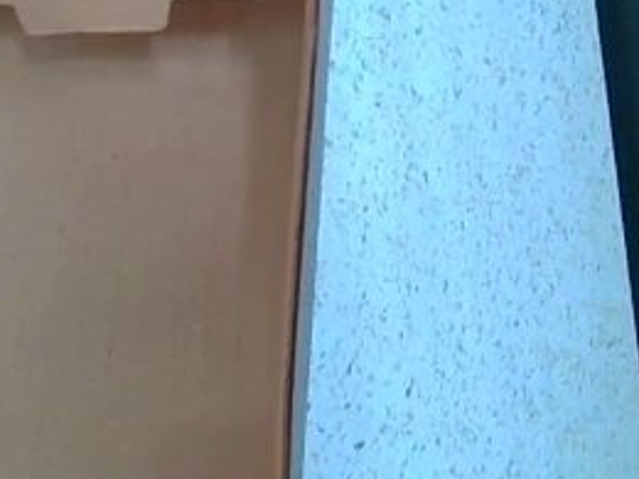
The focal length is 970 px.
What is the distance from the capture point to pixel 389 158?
310mm

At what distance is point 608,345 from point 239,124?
395mm

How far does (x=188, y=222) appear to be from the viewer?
11.7 centimetres

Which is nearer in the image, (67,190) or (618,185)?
(67,190)

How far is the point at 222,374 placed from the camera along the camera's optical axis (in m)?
0.12

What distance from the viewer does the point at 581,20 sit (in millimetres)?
445

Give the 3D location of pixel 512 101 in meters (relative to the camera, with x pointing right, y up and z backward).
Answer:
(0.076, 0.055, -0.385)

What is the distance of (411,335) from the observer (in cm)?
32.1

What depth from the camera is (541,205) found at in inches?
16.09

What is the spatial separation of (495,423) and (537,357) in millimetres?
45

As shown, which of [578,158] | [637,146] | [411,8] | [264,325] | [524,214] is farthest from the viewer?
[637,146]

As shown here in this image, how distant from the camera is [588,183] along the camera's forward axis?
0.45 m

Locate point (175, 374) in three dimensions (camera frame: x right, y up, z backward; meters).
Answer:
(-0.018, -0.016, -0.118)

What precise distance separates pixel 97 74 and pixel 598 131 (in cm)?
38.3

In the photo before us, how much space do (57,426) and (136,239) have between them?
2.6 centimetres

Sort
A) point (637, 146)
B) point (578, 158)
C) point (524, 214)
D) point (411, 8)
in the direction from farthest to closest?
point (637, 146) > point (578, 158) > point (524, 214) > point (411, 8)

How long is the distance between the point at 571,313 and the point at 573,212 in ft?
0.15

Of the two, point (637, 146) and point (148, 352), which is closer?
point (148, 352)

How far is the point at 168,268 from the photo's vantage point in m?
0.12

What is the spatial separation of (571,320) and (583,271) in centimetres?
2.6

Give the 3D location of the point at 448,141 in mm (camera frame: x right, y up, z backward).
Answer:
(45, 35, -341)

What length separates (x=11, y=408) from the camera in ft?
0.40

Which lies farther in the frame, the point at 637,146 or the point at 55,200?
the point at 637,146
